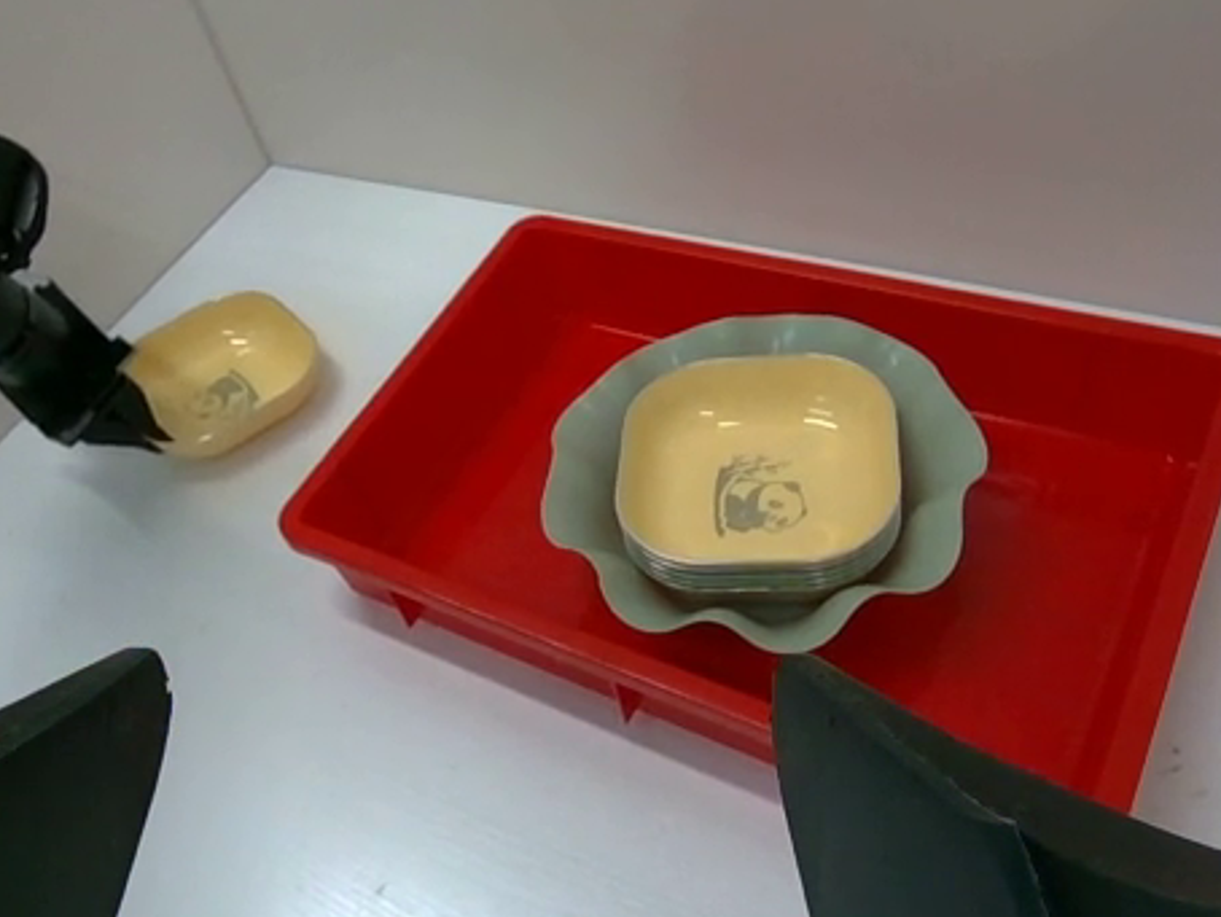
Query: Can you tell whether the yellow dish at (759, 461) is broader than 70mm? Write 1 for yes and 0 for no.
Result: 1
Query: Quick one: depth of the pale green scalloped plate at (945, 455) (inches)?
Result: ~21.0in
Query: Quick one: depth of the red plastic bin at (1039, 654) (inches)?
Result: ~20.5in
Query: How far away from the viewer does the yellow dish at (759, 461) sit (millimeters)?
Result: ~592mm
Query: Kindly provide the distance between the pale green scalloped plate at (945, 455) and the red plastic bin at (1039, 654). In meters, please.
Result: ~0.109m
